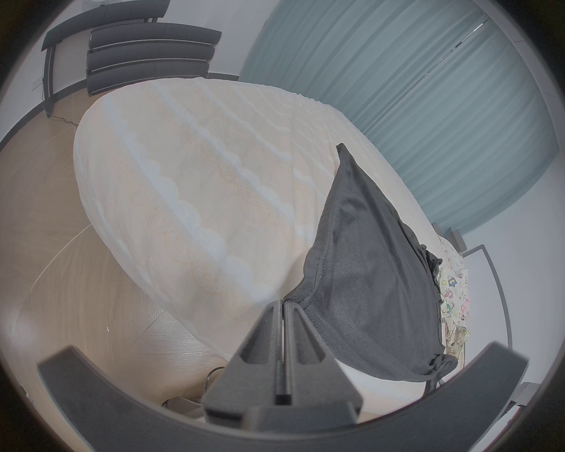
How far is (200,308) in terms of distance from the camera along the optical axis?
0.095m

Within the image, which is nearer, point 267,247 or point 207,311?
point 207,311

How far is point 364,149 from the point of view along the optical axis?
2.040ft

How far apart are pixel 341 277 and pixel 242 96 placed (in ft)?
1.176

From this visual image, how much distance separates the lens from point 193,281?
9.4 centimetres

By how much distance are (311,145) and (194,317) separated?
1.088 feet

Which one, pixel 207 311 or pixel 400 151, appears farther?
pixel 400 151

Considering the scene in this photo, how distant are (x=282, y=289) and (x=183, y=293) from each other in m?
0.075

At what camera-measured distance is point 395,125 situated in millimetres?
1054

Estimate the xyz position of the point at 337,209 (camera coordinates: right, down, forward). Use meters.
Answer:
(0.075, -0.023, 0.198)

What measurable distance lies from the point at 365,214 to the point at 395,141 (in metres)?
1.514

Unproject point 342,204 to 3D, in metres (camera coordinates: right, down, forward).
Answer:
(0.088, -0.032, 0.212)

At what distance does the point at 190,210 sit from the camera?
0.351ft

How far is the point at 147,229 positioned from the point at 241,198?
8.2cm

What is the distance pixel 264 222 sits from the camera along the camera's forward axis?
138 mm

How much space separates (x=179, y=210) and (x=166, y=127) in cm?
11.0

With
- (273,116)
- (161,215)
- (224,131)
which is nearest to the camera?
(161,215)

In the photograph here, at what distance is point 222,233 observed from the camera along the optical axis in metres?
0.113

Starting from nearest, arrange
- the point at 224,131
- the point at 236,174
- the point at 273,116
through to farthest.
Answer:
the point at 236,174
the point at 224,131
the point at 273,116

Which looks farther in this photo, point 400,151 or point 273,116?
point 400,151

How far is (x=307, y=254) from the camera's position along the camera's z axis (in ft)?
0.472

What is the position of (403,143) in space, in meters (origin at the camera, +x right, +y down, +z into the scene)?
(1.162, -0.784, 1.100)

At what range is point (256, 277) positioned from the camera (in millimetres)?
112
